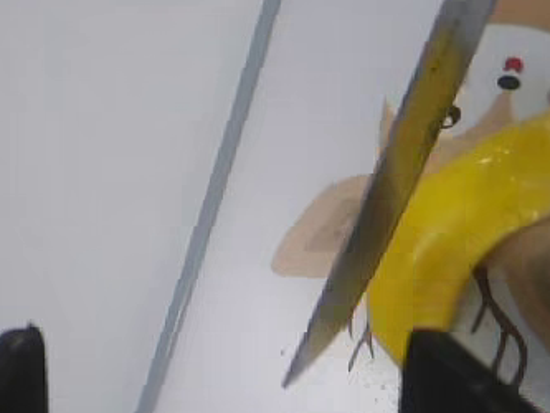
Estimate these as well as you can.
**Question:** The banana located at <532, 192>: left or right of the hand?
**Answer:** Right

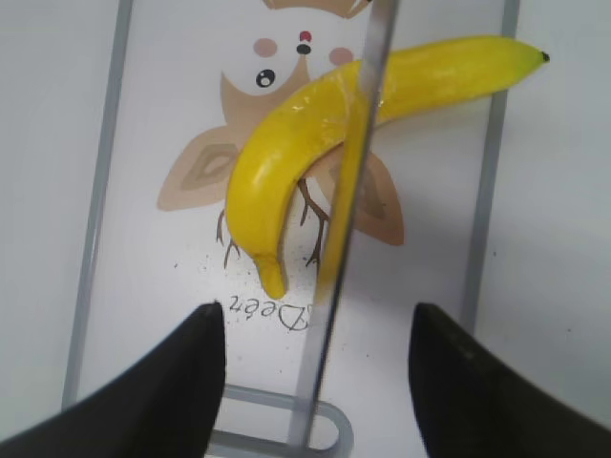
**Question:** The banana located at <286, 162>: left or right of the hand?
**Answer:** Left

